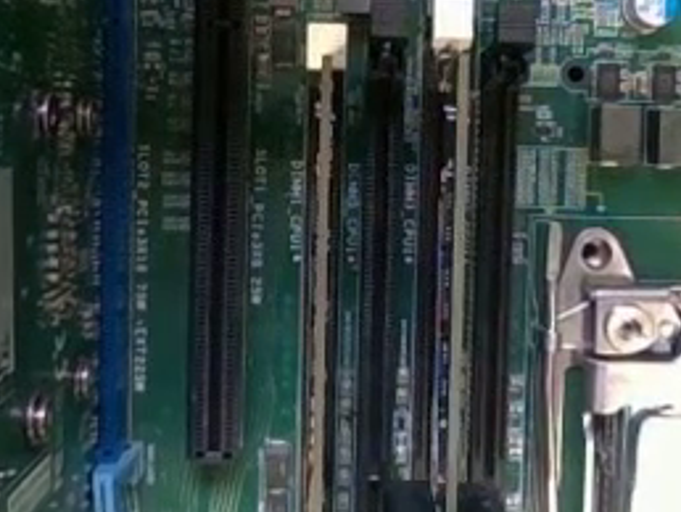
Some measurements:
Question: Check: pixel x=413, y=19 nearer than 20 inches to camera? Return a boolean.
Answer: true

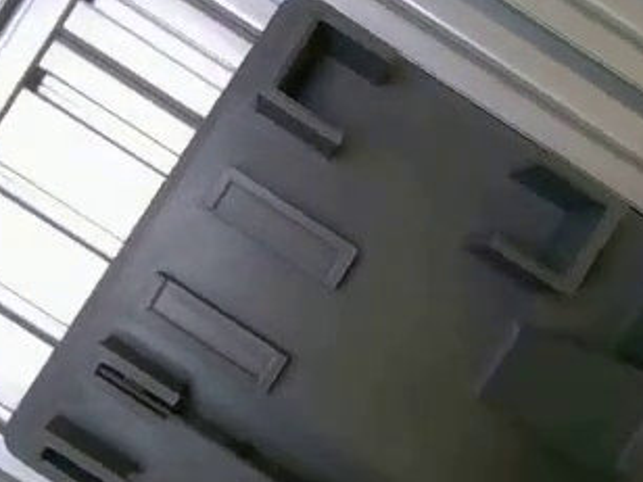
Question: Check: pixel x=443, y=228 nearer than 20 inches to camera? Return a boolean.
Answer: true

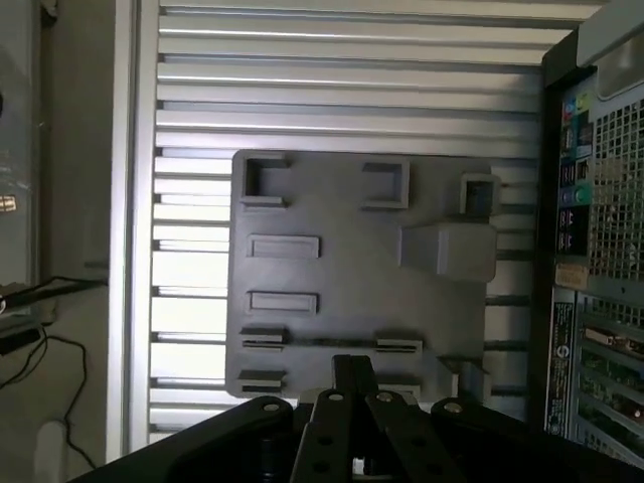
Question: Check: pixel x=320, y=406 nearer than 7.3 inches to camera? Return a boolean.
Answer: true

